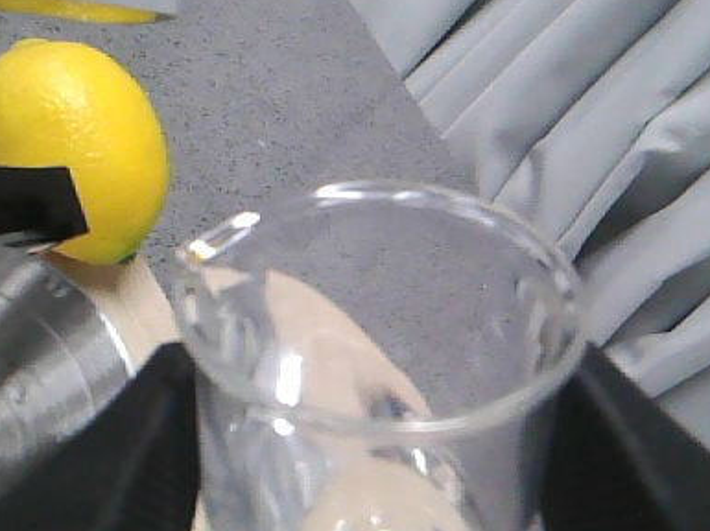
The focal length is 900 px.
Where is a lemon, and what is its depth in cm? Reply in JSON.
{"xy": [54, 102], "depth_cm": 31.2}
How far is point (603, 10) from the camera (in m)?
0.587
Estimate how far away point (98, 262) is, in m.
0.333
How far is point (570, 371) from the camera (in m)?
0.104
